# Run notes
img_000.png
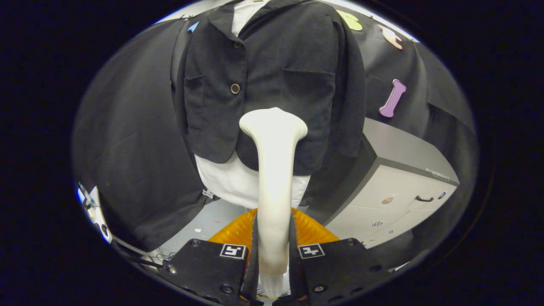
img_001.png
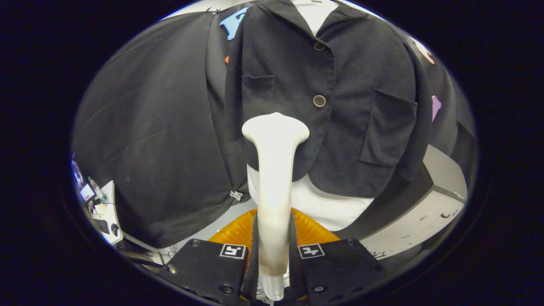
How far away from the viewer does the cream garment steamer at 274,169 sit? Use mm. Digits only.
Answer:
134
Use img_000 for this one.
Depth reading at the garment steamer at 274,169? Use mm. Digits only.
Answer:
133
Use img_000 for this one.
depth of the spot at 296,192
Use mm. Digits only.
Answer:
310
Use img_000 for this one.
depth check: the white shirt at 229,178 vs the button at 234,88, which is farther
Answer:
white shirt
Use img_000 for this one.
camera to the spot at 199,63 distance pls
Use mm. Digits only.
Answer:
211
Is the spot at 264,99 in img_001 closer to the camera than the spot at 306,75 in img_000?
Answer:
no
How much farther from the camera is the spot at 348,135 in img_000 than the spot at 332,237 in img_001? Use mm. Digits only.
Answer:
167
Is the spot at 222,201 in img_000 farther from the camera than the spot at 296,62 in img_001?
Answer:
yes
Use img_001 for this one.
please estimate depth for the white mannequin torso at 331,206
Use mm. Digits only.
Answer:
299
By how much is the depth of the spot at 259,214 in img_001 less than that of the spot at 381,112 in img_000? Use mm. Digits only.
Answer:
457
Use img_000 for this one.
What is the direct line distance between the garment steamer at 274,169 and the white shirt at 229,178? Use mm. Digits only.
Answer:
259
